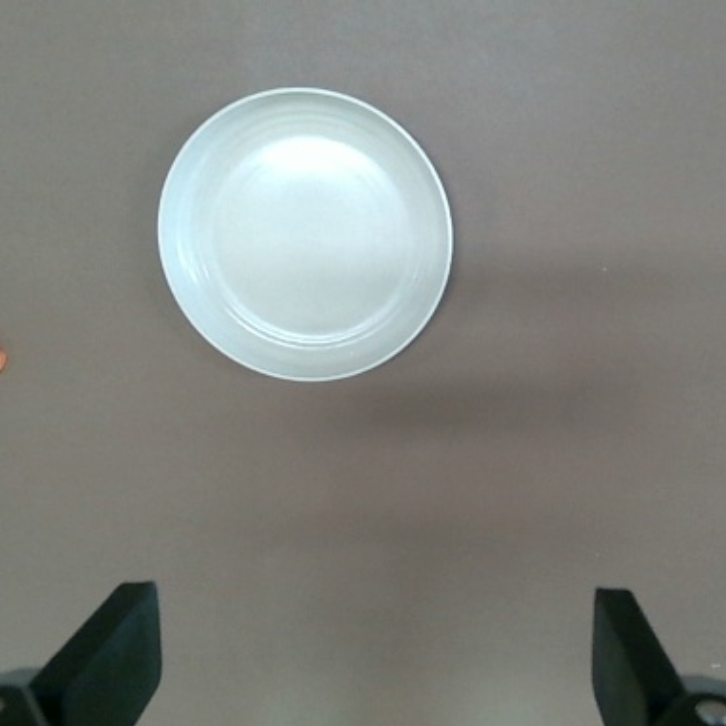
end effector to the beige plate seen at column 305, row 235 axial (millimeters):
363
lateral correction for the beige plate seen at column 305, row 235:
left
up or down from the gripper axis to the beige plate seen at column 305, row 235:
up
